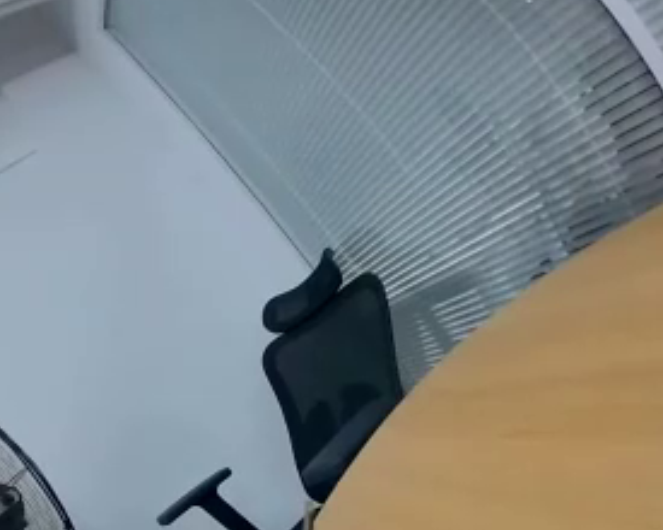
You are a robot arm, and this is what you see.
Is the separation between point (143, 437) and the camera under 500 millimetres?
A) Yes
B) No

B) No

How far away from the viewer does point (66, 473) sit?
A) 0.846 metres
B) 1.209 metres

A) 0.846 metres

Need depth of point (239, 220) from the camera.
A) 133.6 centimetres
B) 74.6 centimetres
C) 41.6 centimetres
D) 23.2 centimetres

A) 133.6 centimetres

